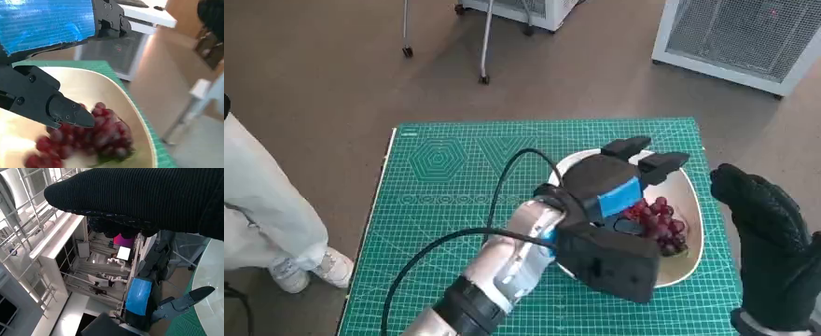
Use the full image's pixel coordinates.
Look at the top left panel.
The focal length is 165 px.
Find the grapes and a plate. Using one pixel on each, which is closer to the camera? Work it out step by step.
Grapes: at (101, 135), depth ≈ 21.4 cm
Plate: at (89, 82), depth ≈ 31.6 cm
Depths: 21.4 < 31.6
Closer: grapes
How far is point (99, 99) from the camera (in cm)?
31.5
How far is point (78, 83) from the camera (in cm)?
31.5
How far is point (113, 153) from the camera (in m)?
0.214
